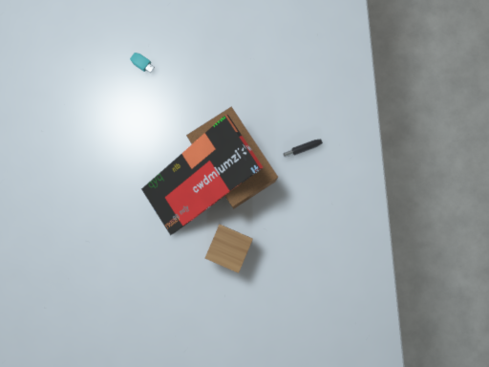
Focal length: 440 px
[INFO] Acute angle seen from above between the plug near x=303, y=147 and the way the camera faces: 70 deg
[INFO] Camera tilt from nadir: 6 deg
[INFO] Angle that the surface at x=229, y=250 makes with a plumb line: 90 deg
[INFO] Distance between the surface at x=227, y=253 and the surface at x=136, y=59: 23.5 cm
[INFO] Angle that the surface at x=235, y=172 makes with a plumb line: 56 deg
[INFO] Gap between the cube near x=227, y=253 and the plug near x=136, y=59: 18.4 cm
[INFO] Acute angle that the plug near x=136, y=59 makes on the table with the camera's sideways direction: 35 deg
